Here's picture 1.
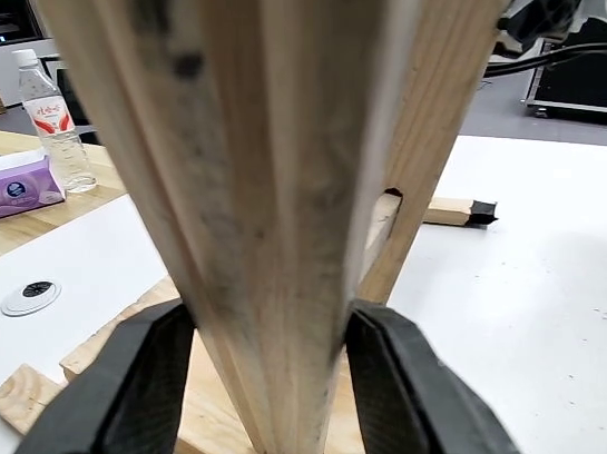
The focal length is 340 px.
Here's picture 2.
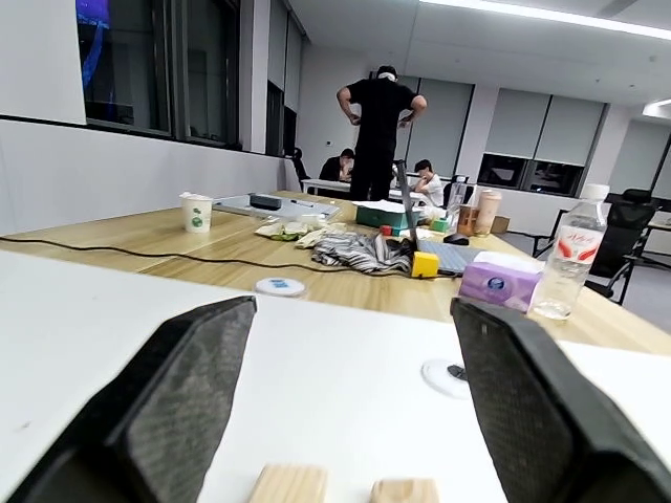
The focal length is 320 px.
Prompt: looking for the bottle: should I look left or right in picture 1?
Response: Left.

